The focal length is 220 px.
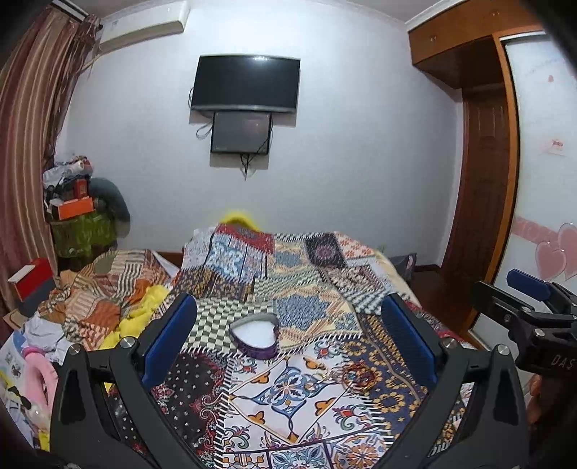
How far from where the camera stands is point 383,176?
5.471ft

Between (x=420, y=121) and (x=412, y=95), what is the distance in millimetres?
256

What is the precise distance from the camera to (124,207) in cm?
133.2

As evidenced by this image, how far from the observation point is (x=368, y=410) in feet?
0.642

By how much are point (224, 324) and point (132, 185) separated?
152.9 centimetres

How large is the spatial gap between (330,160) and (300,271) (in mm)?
1077

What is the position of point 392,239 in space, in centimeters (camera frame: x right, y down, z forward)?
(94.1, 6.2, 186.7)

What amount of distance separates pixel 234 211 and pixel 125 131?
1.128 metres

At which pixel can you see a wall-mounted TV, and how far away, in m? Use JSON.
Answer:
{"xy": [245, 83], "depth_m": 1.240}

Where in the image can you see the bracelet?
(358, 375)

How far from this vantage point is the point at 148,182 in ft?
4.560

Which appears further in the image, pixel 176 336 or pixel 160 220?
pixel 160 220

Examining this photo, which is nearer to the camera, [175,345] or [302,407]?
[175,345]

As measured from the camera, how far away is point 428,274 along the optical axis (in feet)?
6.555

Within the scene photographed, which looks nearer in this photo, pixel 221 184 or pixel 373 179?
pixel 221 184

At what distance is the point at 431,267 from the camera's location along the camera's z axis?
80.99 inches

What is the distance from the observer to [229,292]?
582 mm

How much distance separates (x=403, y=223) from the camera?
6.016 feet

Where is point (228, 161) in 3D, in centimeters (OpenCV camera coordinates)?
(-42.5, -50.0, 145.9)
